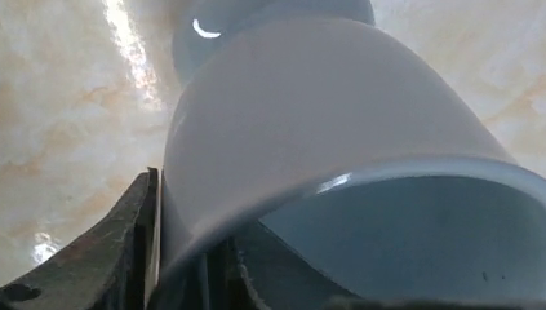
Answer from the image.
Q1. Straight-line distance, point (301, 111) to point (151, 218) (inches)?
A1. 1.4 inches

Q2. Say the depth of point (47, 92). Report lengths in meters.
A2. 0.188 meters

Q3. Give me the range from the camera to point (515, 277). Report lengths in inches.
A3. 5.2 inches

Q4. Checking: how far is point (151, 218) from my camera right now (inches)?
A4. 4.3 inches

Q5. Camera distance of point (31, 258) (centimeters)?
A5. 23.6 centimeters

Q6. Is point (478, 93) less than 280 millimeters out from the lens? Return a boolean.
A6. true

